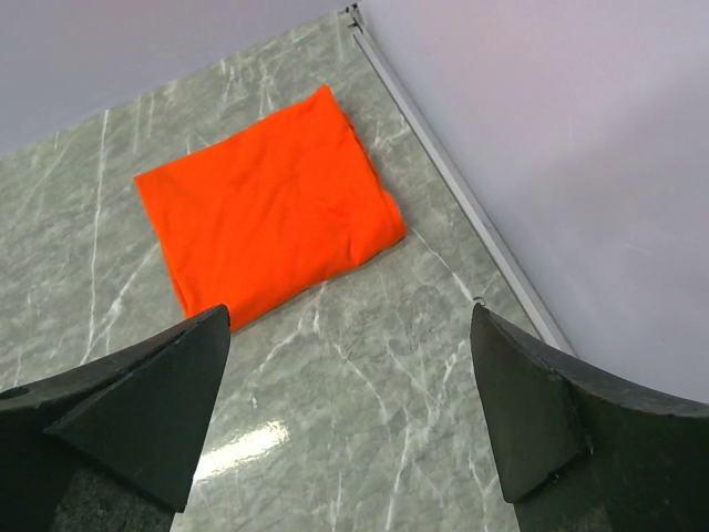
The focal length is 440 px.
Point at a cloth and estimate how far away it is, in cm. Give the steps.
Position in the image: (279, 207)
Endpoints: (166, 262), (372, 163)
Size in pixels = sqrt((372 - 166)^2 + (262 - 163)^2) = 229 px
Physical size: about 22.9 cm
Depth = focal length * physical size / size in pixels = 440 * 22.9 / 229 = 44.0 cm
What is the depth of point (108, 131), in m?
0.541
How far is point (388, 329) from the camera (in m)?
0.407
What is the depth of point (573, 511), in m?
0.077
